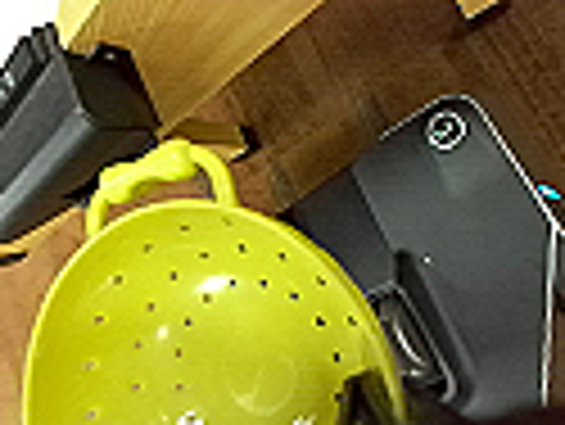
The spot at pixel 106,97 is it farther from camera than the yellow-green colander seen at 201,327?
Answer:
yes
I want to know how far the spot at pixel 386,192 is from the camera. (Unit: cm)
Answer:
65.6 cm
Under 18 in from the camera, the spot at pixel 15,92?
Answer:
yes
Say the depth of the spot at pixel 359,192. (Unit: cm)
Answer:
70.0 cm
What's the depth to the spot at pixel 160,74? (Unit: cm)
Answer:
31.5 cm
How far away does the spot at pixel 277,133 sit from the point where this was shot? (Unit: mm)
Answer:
1144 mm
